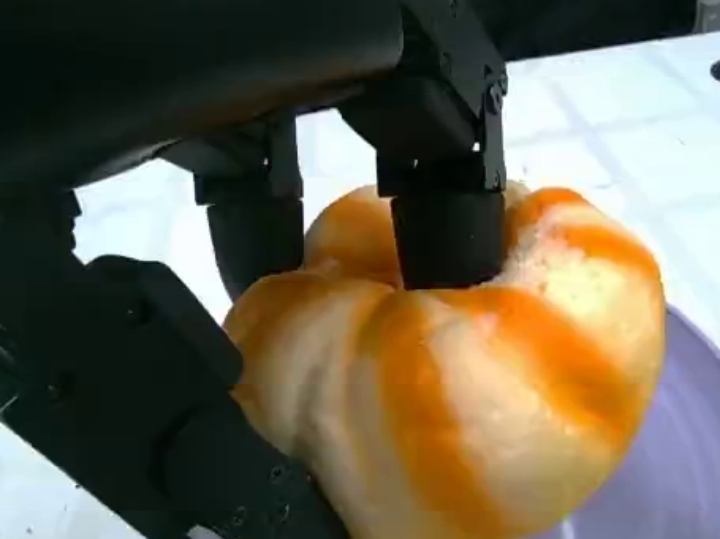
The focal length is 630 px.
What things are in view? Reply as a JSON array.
["robot gripper", "bread roll", "purple plate", "white tiled surface"]
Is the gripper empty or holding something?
The gripper is holding something.
At what distance from the camera does the bread at 453,408 appear, in inches? Reply in plain English.
It's roughly 3.9 in from the lens.
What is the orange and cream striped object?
a bread roll
Range to the spot at pixel 703,459, in inches? Reply in plain English.
Somewhere near 8.0 in.
